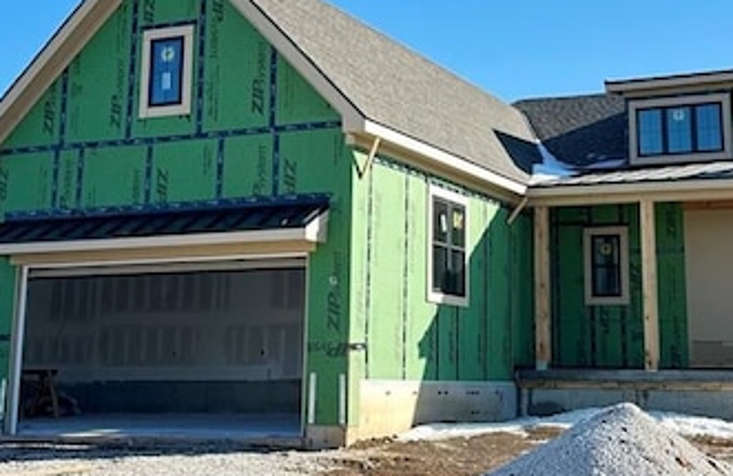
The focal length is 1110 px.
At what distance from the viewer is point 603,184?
18386 mm

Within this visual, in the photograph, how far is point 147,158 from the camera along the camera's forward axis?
1592 centimetres

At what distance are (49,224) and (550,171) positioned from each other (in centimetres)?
900

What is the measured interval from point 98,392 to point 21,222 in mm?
7708

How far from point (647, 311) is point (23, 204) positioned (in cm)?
981

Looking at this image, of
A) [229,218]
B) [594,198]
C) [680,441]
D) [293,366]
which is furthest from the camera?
[293,366]

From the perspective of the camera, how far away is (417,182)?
1590cm

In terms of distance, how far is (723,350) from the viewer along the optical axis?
65.1ft

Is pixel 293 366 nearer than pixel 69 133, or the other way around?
pixel 69 133

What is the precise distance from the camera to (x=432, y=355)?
52.5 feet

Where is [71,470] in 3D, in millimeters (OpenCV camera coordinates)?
(-3029, 2388, 11786)

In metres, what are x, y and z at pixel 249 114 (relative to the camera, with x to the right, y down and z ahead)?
(-1.60, -1.70, 15.25)

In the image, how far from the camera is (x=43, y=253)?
1580 cm

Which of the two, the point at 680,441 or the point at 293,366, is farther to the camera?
the point at 293,366

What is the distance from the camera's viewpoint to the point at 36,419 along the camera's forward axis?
20.3 meters

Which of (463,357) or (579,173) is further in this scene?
(579,173)

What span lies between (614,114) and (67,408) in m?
12.5

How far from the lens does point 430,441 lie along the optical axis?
14.3 meters

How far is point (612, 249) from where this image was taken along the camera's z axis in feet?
64.9

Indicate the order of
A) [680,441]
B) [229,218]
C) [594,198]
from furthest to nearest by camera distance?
1. [594,198]
2. [229,218]
3. [680,441]

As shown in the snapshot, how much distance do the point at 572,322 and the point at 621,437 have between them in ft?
37.9

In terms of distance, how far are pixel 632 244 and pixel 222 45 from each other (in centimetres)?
834

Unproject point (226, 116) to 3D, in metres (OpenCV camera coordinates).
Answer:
(-1.93, -1.69, 15.42)
